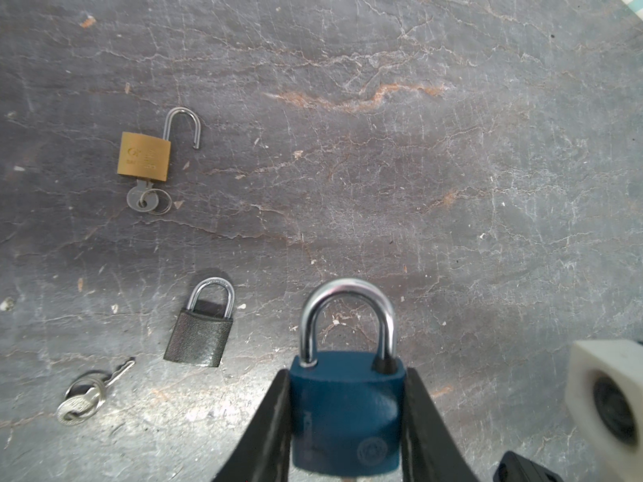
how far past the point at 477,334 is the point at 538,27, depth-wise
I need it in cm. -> 4.8 cm
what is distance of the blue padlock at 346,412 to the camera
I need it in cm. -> 8.1 cm
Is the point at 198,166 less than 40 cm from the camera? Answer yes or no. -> Yes
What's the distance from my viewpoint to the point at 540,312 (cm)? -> 29.3 cm
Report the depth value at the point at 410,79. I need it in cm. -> 24.5 cm
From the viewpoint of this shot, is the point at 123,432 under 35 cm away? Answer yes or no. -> Yes
